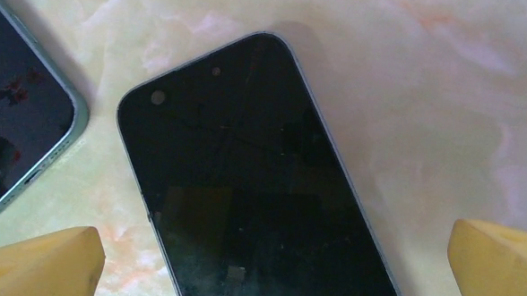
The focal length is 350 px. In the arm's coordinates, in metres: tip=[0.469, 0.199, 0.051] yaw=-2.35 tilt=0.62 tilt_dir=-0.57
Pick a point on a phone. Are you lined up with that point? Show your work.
Phone: at (254, 212)
Where the gripper would land if lowered straight down: (286, 222)
Error right in the picture ≈ -0.011 m
Error up in the picture ≈ 0.004 m
Picture right, in the arm's axes = (cos(yaw), sin(yaw)) = (cos(-2.35), sin(-2.35)) = (-0.703, -0.711)
Picture up, in the arm's axes = (-sin(yaw), cos(yaw)) = (0.711, -0.703)
Move = error right × picture right + error up × picture up = -0.011 × (-0.703, -0.711) + 0.004 × (0.711, -0.703) = (0.011, 0.005) m
Goal = tip + move = (0.469, 0.199) + (0.011, 0.005) = (0.480, 0.204) m
Length of the move = √(0.011² + 0.005²) = 0.012 m
Lined up (within 0.02 m)? 0.012 < 0.02, so yes
